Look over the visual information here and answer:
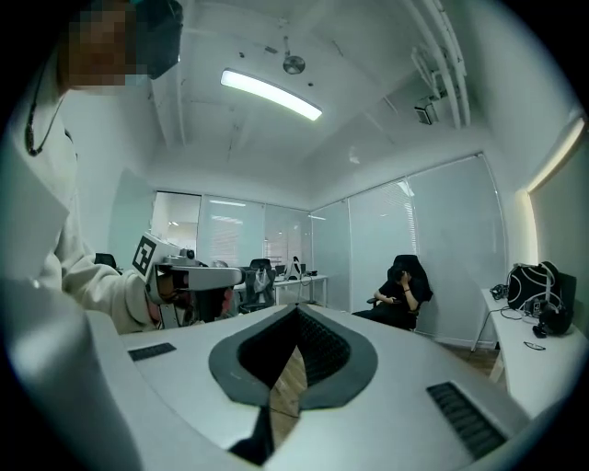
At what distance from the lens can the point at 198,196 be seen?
2.210m

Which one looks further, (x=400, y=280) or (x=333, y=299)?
(x=333, y=299)

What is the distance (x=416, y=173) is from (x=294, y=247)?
2.715 meters

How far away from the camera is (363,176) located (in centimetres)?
227.9

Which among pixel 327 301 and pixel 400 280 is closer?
pixel 400 280

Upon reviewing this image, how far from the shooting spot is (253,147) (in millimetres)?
2629

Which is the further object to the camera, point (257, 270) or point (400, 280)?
point (257, 270)

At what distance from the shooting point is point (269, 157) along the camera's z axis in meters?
2.983

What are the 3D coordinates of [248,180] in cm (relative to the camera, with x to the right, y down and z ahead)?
(-109.6, -121.6, 270.5)

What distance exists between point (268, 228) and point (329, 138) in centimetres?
236.9

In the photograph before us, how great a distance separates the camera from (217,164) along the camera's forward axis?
238.2 cm

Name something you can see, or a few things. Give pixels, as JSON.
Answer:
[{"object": "glass wall", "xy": [445, 239]}, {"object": "black bag", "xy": [540, 291]}]

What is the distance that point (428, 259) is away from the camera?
141.2 cm

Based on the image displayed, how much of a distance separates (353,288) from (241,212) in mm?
2602

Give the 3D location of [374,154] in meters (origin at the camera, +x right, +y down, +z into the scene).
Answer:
(1.310, -1.489, 2.060)

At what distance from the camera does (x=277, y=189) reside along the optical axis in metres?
3.052

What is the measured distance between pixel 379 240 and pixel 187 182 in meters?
3.552

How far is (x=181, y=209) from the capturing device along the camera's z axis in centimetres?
205.0
